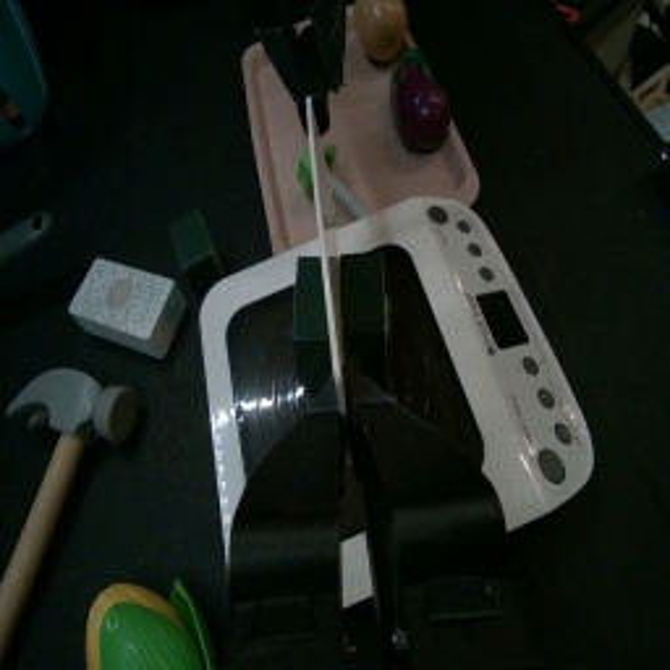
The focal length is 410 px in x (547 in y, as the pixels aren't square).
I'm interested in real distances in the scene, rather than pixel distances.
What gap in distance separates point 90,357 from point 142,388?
55 mm

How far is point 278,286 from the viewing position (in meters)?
0.25

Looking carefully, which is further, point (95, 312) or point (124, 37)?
point (124, 37)

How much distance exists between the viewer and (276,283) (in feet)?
0.83

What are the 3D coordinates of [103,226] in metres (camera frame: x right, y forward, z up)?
(-0.205, 0.359, 0.074)

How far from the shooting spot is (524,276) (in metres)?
0.28

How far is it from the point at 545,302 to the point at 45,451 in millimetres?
339

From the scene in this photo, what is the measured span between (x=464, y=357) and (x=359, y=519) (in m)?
0.08

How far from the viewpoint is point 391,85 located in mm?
344

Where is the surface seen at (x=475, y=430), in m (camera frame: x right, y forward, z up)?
(0.068, 0.200, -0.034)

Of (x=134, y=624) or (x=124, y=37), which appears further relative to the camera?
(x=124, y=37)

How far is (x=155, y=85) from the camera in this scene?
1.443 feet

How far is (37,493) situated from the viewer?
0.849 feet

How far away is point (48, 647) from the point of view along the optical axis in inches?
8.62

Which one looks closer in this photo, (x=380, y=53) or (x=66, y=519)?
(x=66, y=519)

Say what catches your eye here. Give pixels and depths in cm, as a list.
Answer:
- toy hammer (69, 420): 24.6 cm

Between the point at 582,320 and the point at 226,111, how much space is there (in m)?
0.34

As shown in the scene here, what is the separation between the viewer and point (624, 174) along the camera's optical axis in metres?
0.30
